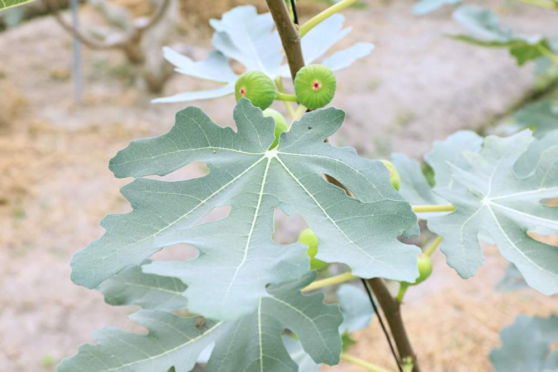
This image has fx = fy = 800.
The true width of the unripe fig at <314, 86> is 3.3 cm.
